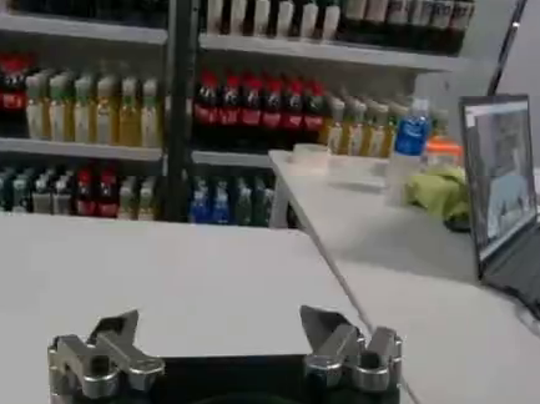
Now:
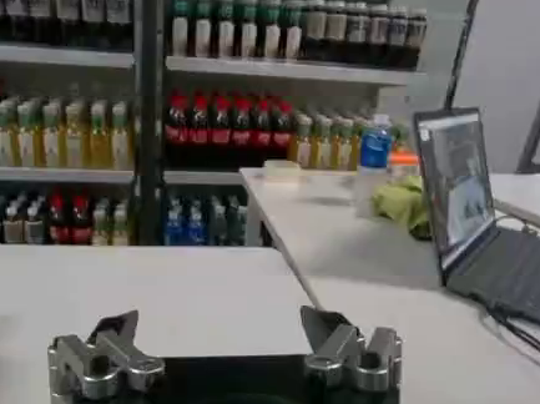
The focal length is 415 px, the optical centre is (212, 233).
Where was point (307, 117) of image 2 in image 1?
[340, 101]
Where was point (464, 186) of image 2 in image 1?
[507, 177]
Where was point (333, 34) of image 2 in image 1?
[373, 14]
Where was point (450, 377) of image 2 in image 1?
[483, 371]
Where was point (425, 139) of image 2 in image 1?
[471, 125]
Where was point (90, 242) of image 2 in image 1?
[116, 217]
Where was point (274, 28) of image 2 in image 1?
[312, 6]
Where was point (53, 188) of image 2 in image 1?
[81, 163]
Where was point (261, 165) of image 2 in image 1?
[290, 148]
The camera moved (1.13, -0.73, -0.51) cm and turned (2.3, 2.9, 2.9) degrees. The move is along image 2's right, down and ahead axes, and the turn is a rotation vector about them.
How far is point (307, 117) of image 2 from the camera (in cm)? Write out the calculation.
Match in image 1: (340, 101)
Lens distortion: small
Corrected for the turn = (340, 101) rotated by (-2.3, -2.9, -2.9) degrees = (310, 115)
Disparity in x = 310 - 307 = 3 px, too small to triangulate
Depth by eye ≈ 142.0 cm
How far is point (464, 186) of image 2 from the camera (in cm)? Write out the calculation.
Match in image 1: (507, 177)
Lens distortion: small
Corrected for the turn = (507, 177) rotated by (-2.3, -2.9, -2.9) degrees = (472, 182)
Disparity in x = 472 - 464 = 8 px, too small to triangulate
Depth by eye ≈ 69.6 cm
